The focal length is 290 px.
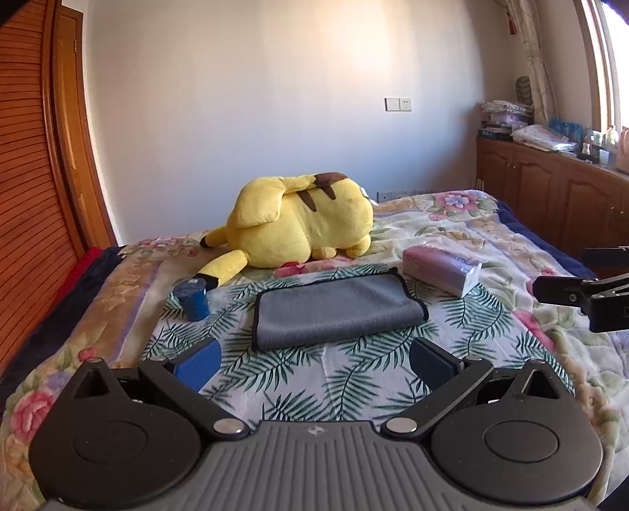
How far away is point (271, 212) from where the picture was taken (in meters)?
0.682

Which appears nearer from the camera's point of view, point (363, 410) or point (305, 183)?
point (363, 410)

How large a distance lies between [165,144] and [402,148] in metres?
1.456

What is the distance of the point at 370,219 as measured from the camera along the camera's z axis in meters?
0.760

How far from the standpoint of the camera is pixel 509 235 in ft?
2.613

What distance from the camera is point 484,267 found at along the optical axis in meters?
0.652

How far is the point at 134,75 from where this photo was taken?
119.7cm

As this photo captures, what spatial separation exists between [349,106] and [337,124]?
0.136 m

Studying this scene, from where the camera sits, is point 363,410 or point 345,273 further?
point 345,273

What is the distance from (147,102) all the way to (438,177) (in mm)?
1915

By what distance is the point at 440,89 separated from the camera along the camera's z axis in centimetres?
148.3

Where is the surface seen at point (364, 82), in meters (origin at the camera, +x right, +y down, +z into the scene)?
(0.275, -1.116, 1.446)

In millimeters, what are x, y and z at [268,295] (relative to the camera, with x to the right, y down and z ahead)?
(-99, 46, 587)

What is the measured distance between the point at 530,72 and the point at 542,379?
2.066 m

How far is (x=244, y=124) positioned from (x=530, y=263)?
1.547 meters

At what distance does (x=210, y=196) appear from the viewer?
1673 mm

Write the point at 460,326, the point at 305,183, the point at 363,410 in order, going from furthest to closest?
the point at 305,183 > the point at 460,326 > the point at 363,410

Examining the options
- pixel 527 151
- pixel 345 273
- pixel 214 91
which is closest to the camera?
pixel 345 273

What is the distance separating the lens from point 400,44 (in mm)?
1328

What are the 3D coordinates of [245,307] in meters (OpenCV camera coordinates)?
(-0.143, 0.071, 0.571)

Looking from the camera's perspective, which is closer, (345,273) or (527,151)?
(345,273)

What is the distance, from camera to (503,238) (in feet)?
2.574

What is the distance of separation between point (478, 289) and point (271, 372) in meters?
0.446
